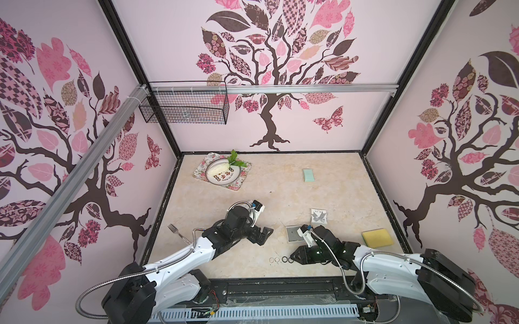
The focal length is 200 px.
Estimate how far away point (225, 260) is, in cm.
83.5
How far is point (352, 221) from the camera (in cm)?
94.0
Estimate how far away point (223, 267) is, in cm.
81.7
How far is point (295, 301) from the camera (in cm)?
73.9
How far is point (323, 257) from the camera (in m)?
0.71
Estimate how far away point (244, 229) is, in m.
0.69
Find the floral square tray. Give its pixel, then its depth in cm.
(216, 168), 108.2 cm
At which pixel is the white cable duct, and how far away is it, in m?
(279, 312), 0.713 m
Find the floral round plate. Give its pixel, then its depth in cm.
(219, 172), 109.6 cm
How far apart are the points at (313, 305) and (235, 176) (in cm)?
68.9
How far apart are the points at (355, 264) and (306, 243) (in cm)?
19.6
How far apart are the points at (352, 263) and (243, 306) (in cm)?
42.6
